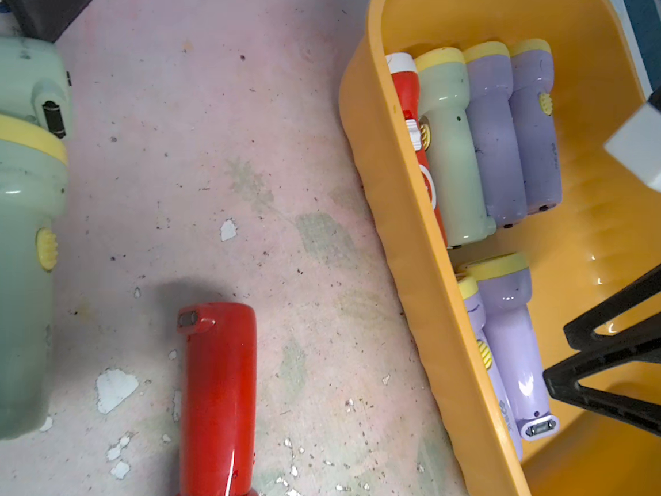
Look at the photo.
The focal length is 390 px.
Depth check: is point x=24, y=288 in front of the yellow tray seen at x=622, y=206 from the camera's point of view?
Answer: Yes.
Give the depth of the red flashlight seen at x=217, y=397 relative to the camera. I need it in mm. Digits only.
Answer: 175
By how much does the camera's distance to point x=530, y=92 exceed its distance to point x=49, y=106 in mm? Digits only.
Answer: 128
Could you check which is nearer to the camera, point x=29, y=318 or point x=442, y=438?
Answer: point x=29, y=318
